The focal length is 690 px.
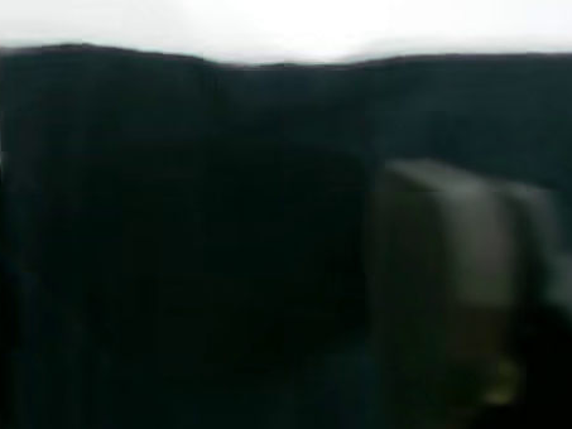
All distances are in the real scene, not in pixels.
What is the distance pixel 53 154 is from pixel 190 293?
1.28 inches

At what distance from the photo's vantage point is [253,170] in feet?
0.385

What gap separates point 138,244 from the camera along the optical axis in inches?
4.50

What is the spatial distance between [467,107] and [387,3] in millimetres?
24

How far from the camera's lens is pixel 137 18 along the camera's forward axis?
0.404 ft

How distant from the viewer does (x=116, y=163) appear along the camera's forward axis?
0.113 m

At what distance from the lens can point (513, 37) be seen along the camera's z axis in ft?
0.426

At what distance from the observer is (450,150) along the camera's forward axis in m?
0.123

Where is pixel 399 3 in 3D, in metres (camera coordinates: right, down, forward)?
(0.020, -0.038, 0.128)

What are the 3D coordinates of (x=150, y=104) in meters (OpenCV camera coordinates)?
(-0.023, -0.018, 0.114)

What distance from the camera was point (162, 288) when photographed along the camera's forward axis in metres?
0.115

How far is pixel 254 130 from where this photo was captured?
11.7 centimetres

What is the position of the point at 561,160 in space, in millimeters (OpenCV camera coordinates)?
(48, -9, 126)

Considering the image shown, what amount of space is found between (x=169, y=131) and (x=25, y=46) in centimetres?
3.3

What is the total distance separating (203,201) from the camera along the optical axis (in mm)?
116
